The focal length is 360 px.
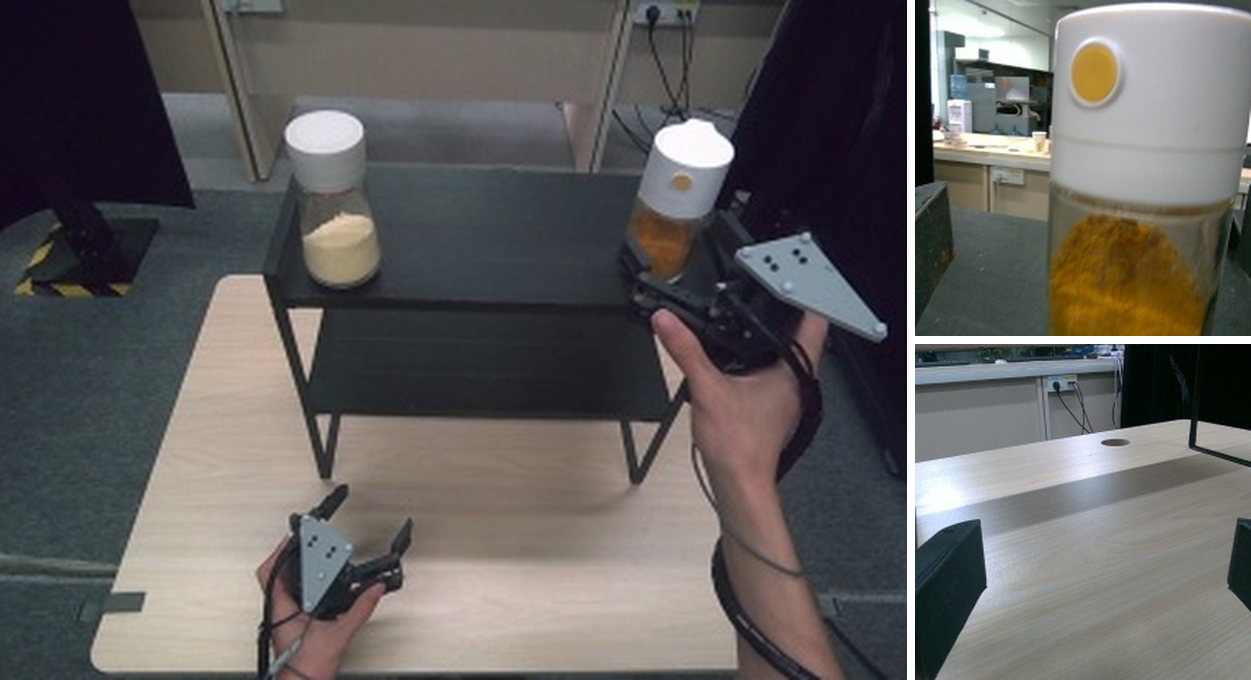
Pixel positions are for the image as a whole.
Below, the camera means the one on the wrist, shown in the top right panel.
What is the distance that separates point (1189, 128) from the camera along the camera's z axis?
80 mm

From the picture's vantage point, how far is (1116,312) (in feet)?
0.299

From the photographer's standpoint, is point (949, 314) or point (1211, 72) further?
point (949, 314)

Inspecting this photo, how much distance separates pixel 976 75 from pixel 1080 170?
209.77 inches

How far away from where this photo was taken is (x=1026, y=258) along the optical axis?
0.712ft

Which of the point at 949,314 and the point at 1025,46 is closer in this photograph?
the point at 949,314

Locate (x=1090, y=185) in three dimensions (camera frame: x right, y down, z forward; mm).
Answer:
(2, 4, 87)

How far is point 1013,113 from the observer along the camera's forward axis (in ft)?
16.873

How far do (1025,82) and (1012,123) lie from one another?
604mm

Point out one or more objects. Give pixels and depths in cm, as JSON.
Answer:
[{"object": "jar", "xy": [1157, 128], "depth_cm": 7.9}]

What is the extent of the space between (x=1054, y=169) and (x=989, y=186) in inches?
62.26

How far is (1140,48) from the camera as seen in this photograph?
77 millimetres

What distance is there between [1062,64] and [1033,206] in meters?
1.486

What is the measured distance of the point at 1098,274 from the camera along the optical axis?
0.091m

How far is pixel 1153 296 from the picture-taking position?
0.293 ft

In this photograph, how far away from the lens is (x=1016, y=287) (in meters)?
0.184

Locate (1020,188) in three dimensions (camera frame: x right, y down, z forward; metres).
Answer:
(-0.278, 0.090, 1.551)
